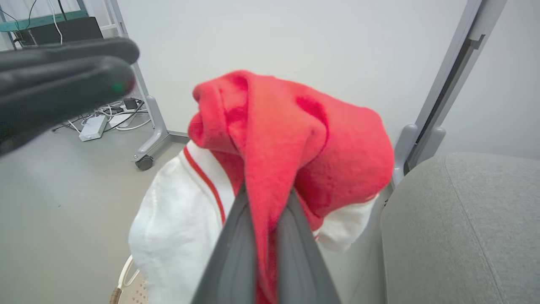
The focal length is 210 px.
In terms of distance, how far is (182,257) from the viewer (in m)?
0.11

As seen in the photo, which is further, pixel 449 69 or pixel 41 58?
pixel 449 69

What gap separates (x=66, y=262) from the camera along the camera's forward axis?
1.808 ft

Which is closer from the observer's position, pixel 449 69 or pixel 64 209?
pixel 449 69

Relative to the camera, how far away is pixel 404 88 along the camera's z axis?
1.877 ft

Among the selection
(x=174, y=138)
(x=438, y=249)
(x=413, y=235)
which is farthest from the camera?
(x=174, y=138)

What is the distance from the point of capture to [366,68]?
22.33 inches

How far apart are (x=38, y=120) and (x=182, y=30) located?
27.21 inches

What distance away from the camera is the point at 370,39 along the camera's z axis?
1.714ft

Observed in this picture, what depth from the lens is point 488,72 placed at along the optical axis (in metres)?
0.49

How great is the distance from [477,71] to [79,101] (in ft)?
2.52

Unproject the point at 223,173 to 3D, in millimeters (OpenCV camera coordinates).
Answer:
(-22, 12, 105)

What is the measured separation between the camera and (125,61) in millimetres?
77

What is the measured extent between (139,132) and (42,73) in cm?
117.3

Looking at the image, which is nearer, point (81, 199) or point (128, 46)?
point (128, 46)

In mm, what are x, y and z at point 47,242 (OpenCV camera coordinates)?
(-684, 285, 599)

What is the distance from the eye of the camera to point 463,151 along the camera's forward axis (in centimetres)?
63.1

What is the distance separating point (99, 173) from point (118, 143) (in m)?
0.21

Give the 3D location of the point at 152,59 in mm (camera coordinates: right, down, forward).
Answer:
(-411, -328, 727)

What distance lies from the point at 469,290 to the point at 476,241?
2.43 inches

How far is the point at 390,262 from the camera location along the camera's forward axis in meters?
0.40

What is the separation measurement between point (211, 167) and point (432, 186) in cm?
39.6

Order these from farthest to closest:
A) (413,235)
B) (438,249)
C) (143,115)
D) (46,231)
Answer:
(143,115) → (46,231) → (413,235) → (438,249)
